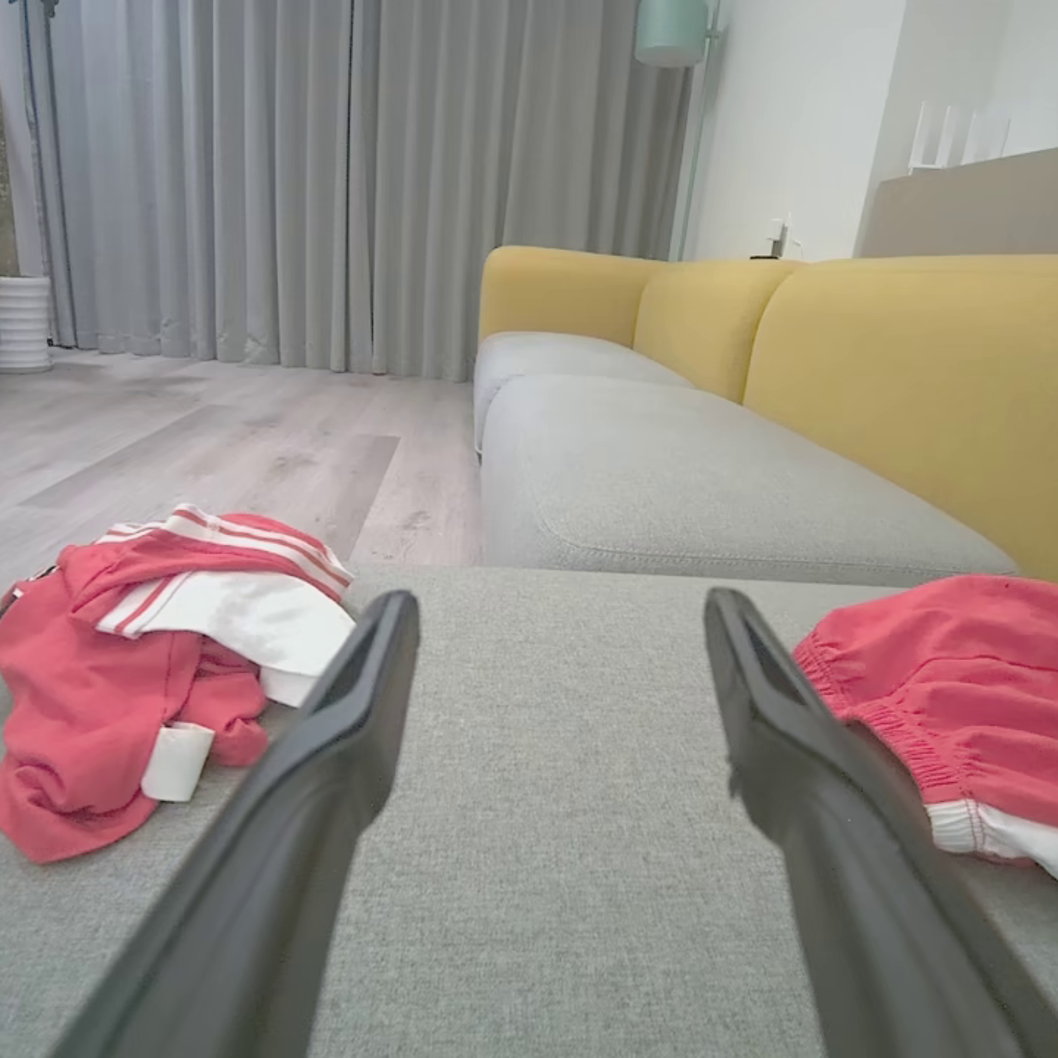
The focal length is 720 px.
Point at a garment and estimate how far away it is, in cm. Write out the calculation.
Position in the image: (184, 622)
Edge pixels: (6, 743), (333, 554)
Span in pixels = sqrt((333 - 6)**2 + (743 - 554)**2) = 378 px
Real span ~ 15.9 cm
Distance = focal length * real span / span in pixels = 720 * 15.9 / 378 = 30.3 cm
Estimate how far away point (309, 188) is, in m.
3.328
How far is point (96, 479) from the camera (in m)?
1.712
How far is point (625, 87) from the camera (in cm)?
334.1
